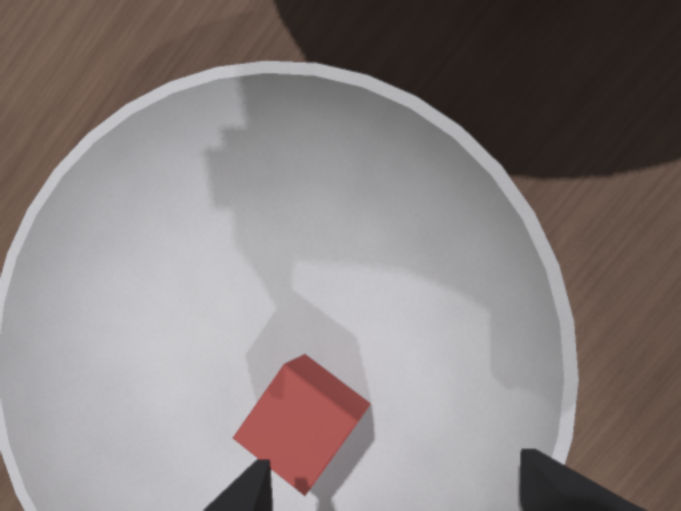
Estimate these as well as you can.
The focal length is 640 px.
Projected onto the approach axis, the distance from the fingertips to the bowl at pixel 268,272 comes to 5.9 cm.
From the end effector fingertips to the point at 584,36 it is 12.8 cm.
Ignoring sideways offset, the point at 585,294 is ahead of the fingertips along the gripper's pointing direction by 4.5 cm.
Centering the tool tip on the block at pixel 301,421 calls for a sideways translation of 2.1 cm left.
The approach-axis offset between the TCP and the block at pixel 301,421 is 2.5 cm.
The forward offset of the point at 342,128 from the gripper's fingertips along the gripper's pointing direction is 4.8 cm.
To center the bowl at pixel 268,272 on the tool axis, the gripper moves 3.2 cm left and 3.2 cm up.
